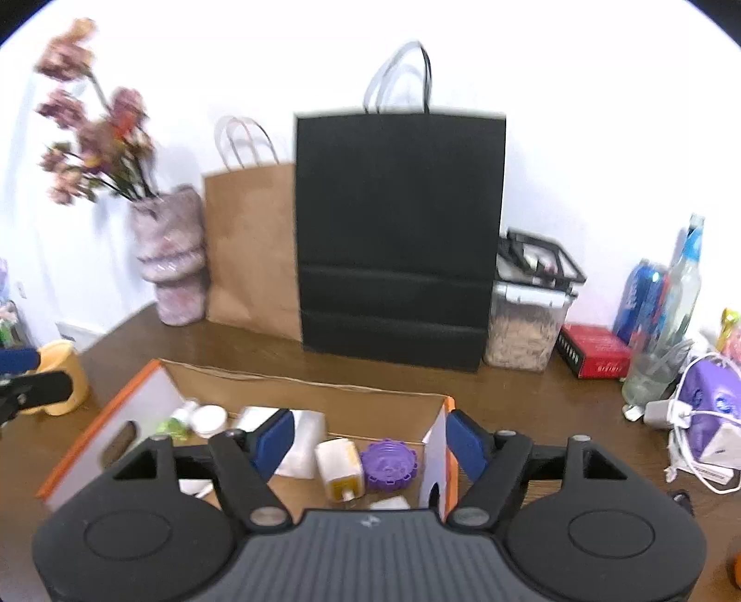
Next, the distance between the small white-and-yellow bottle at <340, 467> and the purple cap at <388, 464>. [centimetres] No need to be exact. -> 5 centimetres
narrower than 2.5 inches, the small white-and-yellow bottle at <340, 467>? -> yes
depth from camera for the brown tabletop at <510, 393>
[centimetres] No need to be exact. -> 41 centimetres
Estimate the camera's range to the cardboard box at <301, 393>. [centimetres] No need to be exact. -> 33 centimetres
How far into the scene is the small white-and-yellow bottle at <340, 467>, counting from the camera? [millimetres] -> 270 millimetres
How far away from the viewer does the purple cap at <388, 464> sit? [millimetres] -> 291 millimetres
